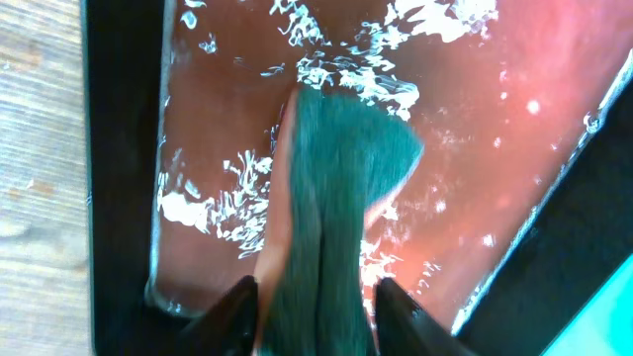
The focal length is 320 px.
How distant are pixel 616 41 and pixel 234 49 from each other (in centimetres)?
14.1

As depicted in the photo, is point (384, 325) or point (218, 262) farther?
point (218, 262)

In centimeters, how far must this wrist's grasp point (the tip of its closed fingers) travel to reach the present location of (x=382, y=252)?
7.2

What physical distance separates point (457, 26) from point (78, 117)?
15.2 centimetres

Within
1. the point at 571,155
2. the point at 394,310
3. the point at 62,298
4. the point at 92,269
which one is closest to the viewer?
the point at 394,310

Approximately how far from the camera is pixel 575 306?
13.1 centimetres

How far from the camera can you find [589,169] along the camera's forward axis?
134mm

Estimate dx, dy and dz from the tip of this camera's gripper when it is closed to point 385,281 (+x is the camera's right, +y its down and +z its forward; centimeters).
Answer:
(1.9, -0.5, -0.7)

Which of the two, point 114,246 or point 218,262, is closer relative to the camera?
point 114,246

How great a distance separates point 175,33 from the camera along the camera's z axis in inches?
4.50

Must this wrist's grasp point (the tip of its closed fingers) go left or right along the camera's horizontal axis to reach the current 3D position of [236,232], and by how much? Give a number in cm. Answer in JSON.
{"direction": "left", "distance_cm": 3.7}

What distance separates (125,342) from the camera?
0.487 ft

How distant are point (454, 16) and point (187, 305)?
0.182m

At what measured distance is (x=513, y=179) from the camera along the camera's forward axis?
0.468ft

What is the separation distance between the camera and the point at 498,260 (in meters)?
0.163

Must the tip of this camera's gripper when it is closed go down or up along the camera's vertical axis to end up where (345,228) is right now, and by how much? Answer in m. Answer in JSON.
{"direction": "up", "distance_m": 0.020}

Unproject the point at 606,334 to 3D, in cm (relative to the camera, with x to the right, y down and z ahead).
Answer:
(17.0, 9.2, 18.7)

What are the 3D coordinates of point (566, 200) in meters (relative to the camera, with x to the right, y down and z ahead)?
(0.110, 0.010, 0.141)

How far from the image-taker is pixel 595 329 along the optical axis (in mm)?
185

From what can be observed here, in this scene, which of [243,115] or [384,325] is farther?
[243,115]

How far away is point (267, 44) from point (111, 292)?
115 mm

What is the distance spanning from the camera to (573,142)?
136 millimetres

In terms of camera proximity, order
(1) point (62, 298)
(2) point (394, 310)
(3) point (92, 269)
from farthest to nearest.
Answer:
(1) point (62, 298), (3) point (92, 269), (2) point (394, 310)

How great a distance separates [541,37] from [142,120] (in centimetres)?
15.0

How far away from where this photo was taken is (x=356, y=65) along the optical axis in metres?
0.121

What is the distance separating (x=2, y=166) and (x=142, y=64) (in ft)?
0.295

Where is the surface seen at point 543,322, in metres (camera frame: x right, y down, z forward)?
(0.101, 0.065, 0.143)
